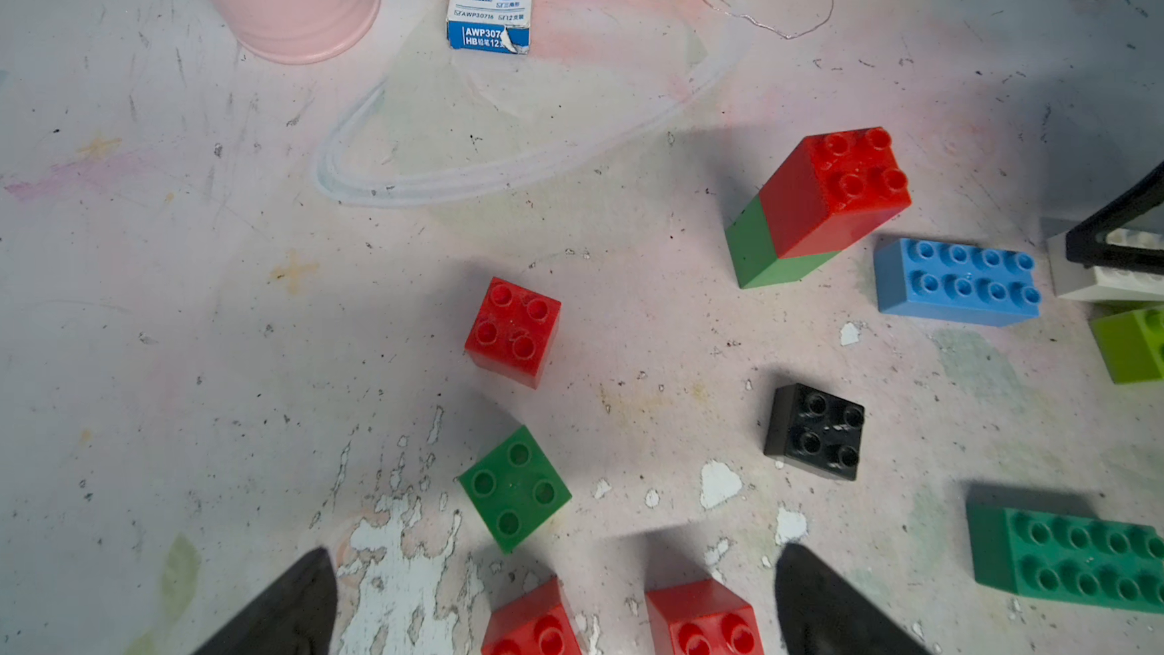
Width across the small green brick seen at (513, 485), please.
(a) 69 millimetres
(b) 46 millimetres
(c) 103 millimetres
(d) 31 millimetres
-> (d)
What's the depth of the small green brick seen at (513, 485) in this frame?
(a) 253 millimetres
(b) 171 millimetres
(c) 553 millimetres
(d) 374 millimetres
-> (b)
